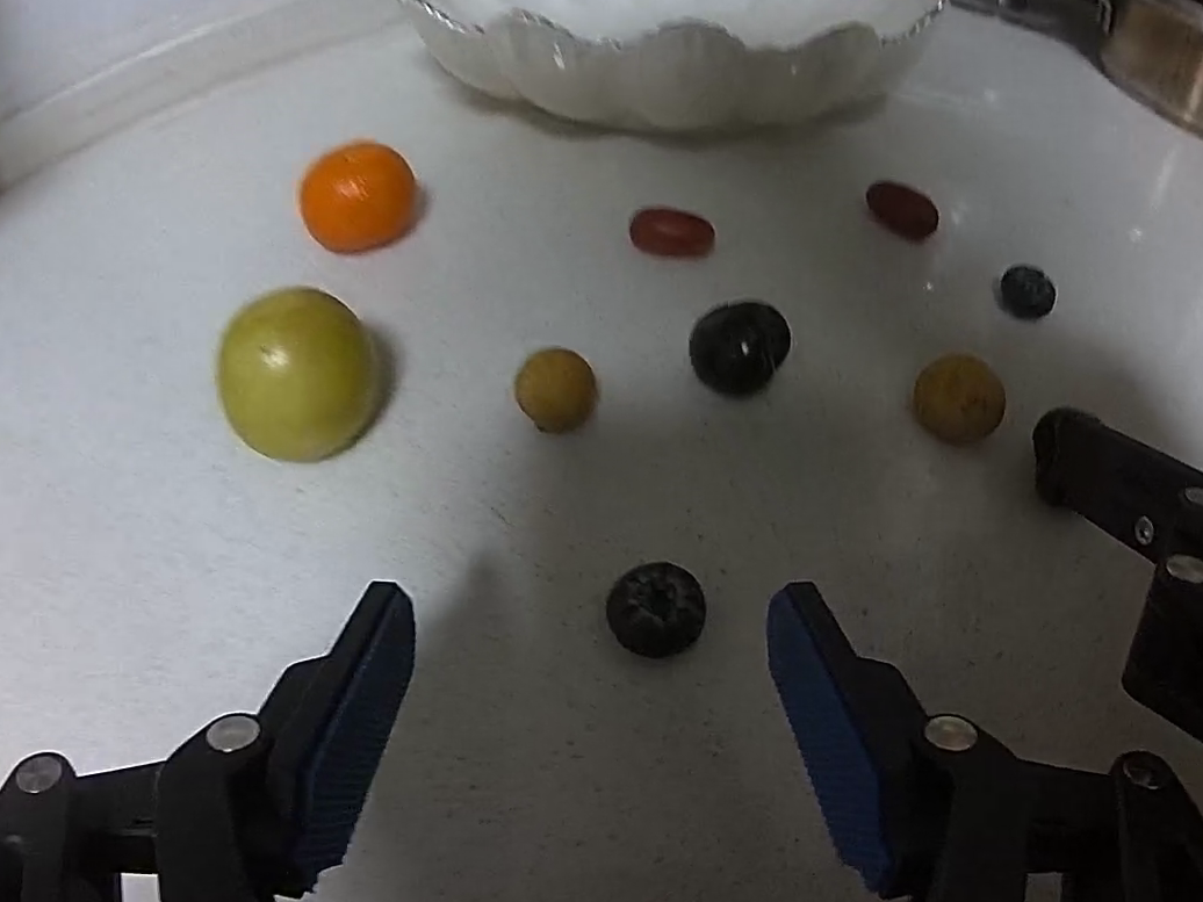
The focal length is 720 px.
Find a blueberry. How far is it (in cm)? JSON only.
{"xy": [655, 606], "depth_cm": 15.2}
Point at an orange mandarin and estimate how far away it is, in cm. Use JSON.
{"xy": [357, 195], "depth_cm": 24.1}
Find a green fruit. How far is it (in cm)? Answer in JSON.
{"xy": [295, 372], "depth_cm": 17.4}
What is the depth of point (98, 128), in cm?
36.9
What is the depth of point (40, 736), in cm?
13.8
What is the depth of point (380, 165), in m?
0.244
